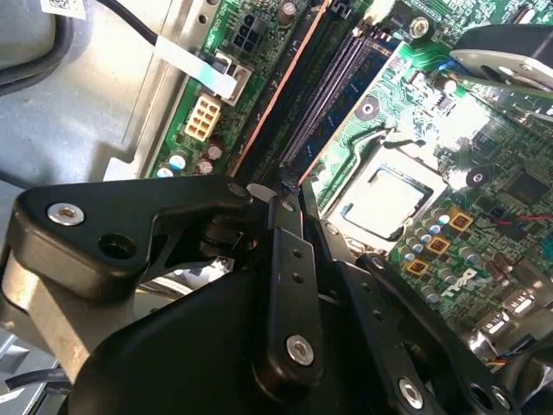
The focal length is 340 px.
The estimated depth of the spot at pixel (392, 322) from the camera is 85 mm.
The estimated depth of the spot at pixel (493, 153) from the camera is 178 mm.
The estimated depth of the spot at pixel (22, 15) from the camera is 156 mm.
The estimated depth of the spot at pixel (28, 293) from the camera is 68 mm.
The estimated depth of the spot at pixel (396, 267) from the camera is 211 mm.
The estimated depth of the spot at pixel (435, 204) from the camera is 189 mm.
